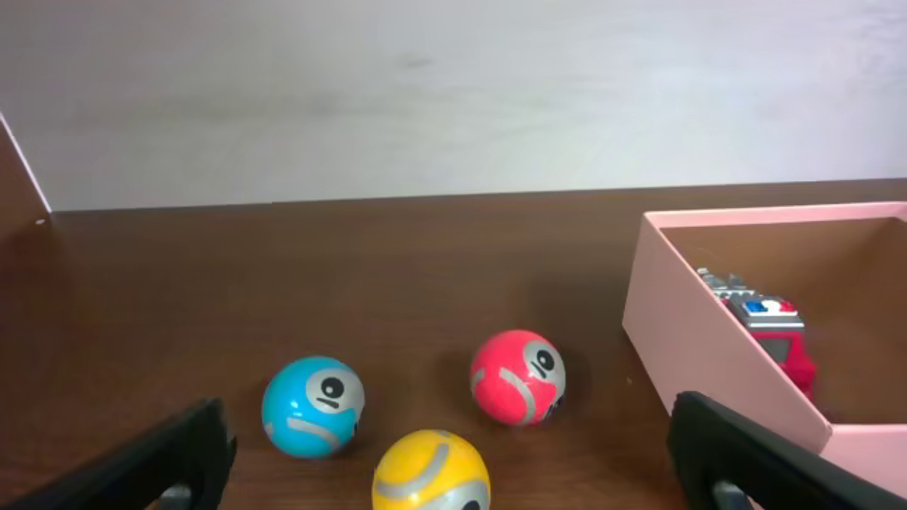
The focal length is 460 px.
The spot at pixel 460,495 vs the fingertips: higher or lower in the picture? lower
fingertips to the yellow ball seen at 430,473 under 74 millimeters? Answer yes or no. no
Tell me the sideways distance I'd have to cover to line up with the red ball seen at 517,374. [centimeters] 3.7 centimeters right
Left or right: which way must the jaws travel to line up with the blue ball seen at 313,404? left
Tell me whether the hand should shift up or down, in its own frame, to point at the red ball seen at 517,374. down
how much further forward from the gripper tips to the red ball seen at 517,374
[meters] 0.140 meters
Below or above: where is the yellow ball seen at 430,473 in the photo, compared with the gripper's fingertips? below
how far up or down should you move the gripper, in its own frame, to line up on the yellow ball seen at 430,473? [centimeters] 10.9 centimeters down
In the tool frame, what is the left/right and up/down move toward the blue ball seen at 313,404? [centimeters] 7.6 centimeters left, 11.1 centimeters down
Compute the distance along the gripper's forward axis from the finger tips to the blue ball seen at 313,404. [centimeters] 11.8 centimeters
